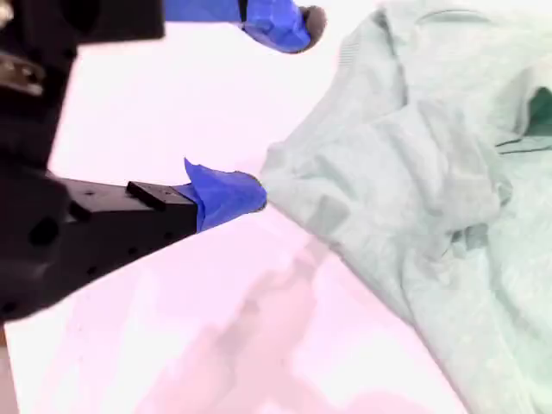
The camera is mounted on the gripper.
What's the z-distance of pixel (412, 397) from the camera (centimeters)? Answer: 16.3
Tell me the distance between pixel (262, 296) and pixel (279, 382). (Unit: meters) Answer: 0.048
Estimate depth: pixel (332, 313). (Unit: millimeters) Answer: 192
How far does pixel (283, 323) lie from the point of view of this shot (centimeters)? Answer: 20.5
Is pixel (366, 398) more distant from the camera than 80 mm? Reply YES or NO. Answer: YES
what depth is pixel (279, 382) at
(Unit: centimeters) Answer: 19.6
